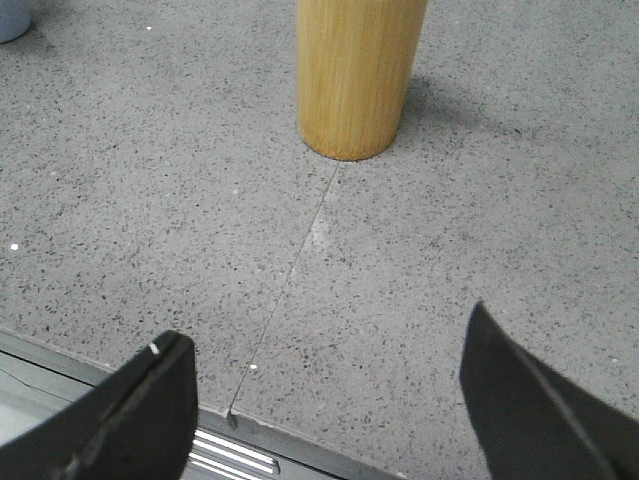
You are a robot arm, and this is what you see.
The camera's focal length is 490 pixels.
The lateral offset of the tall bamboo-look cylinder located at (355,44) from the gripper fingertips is 19 millimeters right.
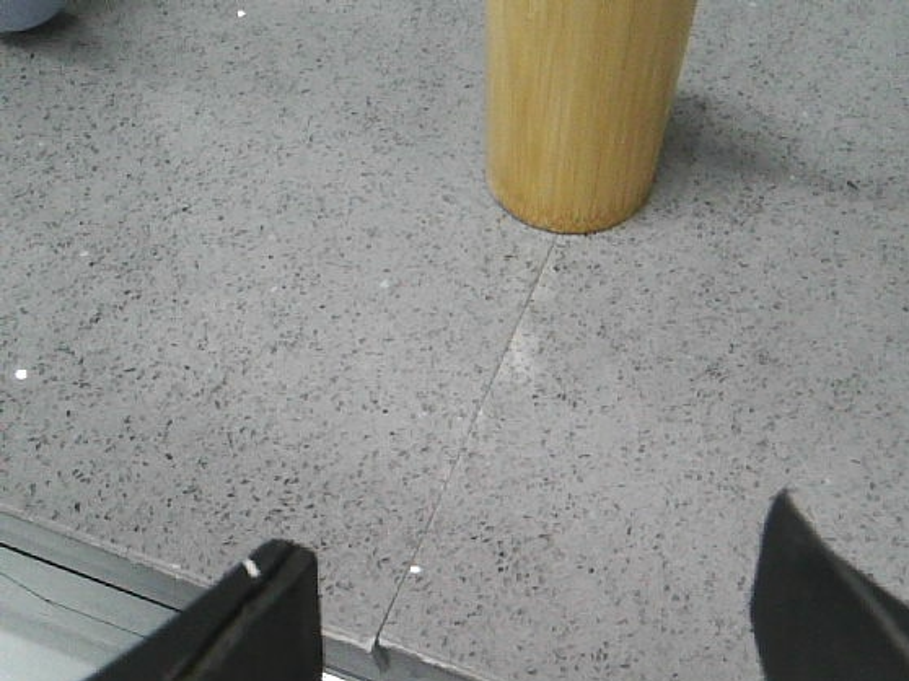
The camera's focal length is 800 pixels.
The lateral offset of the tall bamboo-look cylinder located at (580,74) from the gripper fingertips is 19 millimeters right.
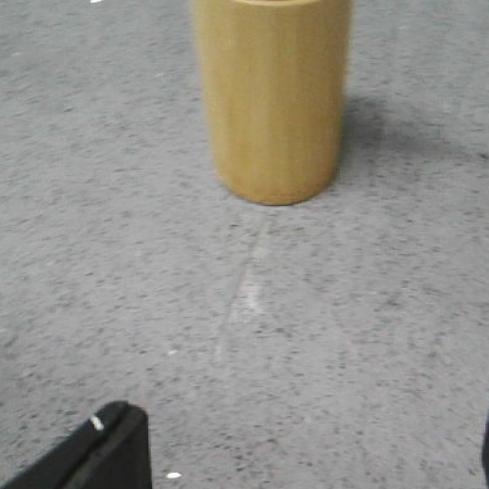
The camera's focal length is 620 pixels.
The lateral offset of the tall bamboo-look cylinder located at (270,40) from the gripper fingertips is 18 millimeters left.
